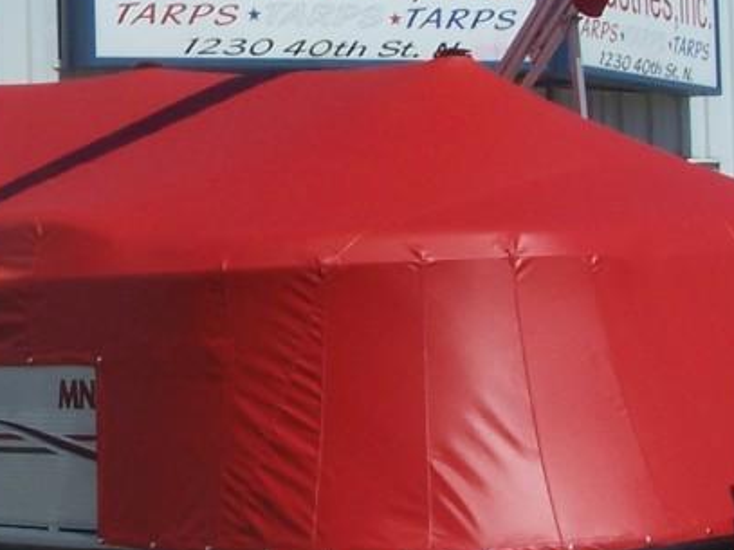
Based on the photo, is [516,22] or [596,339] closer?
[596,339]

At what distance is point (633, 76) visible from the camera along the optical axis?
17583 mm

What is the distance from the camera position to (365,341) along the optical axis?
5.52 meters

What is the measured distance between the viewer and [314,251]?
559 cm

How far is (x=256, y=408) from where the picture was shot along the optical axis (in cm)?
556

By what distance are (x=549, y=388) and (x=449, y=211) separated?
0.53 metres

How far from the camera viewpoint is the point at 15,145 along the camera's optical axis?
7286 millimetres

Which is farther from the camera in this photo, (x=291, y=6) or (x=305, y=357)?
(x=291, y=6)

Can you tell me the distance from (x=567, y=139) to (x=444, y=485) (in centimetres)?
158

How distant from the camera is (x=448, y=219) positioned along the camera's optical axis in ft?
18.7

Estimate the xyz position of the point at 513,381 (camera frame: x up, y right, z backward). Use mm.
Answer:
(-254, 347, -5522)

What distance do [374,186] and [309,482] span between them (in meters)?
0.89

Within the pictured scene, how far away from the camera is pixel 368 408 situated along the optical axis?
549cm

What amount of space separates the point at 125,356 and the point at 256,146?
890 mm

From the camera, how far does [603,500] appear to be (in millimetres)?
5470

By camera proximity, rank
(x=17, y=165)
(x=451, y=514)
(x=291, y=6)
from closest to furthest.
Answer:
(x=451, y=514)
(x=17, y=165)
(x=291, y=6)

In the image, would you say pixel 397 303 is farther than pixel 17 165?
No

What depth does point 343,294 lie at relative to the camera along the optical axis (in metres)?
5.53

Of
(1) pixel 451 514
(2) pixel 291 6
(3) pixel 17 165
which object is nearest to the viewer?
(1) pixel 451 514

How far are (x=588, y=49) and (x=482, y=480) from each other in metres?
11.9

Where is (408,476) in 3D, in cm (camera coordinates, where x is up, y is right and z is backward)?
(-47, 10, -540)

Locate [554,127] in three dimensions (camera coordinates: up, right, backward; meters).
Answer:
(0.43, 0.54, -6.71)

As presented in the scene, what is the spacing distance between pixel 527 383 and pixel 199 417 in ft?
2.66
